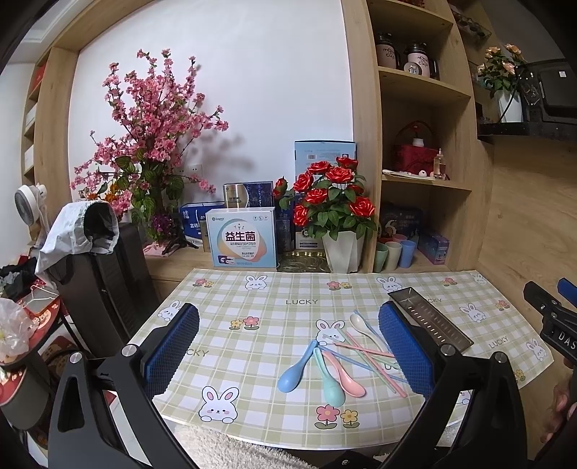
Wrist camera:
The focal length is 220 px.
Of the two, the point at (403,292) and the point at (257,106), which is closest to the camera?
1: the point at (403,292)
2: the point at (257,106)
1
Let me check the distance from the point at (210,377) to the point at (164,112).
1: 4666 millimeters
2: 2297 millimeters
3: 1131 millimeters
3
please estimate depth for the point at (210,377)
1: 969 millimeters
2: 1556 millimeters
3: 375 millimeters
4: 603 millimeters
3
